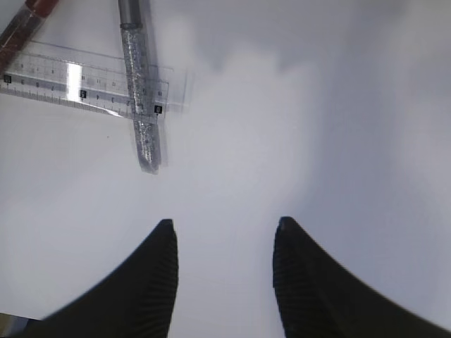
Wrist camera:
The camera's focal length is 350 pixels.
- From the gripper's perspective, how far above or below its aim is the ruler located at x=53, y=74 in millimeters? Use signs: + is up.
= 27
- Looking at the gripper, is the ruler located at x=53, y=74 off to its left or its right?
= left
- Determine if the end effector, advanced 60 mm along its pointing direction, would still be short of the ruler located at x=53, y=74. True or false?
= true
